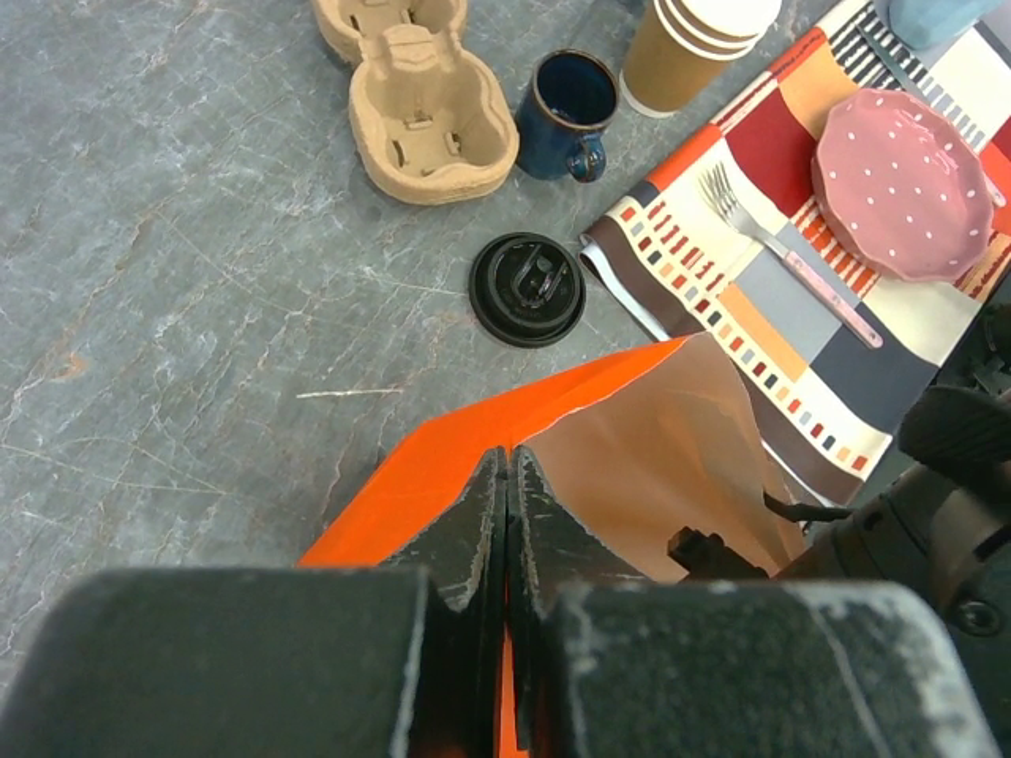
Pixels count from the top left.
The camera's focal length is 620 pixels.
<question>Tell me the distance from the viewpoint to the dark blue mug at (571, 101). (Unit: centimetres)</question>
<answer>46.0</answer>
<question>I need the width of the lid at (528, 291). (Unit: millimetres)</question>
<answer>85</answer>
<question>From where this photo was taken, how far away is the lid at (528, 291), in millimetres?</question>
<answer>452</answer>
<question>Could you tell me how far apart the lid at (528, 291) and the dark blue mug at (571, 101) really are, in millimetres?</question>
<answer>147</answer>
